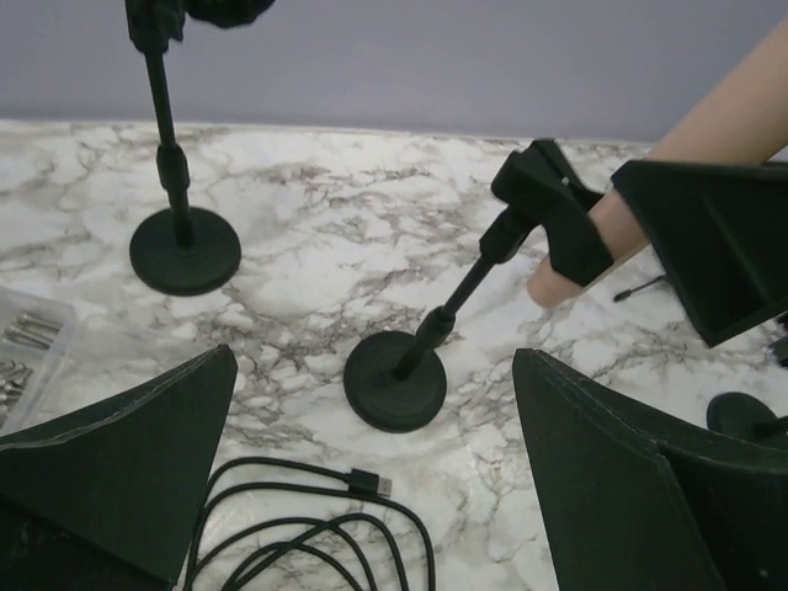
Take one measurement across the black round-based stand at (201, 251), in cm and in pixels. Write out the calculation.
Real size ≈ 10.7 cm
Edge pixels: (131, 255), (240, 249)
Size in the image = √((240 - 131)² + (255 - 249)²) = 109 px
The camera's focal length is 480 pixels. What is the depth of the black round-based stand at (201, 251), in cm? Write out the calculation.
Distance from the camera = focal length × real size / size in the image = 480 × 10.7 / 109 = 47.1 cm
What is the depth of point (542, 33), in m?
0.627
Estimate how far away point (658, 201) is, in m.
0.186
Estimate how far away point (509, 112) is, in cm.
73.6
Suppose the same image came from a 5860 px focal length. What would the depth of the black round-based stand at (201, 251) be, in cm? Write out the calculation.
Distance from the camera = focal length × real size / size in the image = 5860 × 10.7 / 109 = 575.2 cm
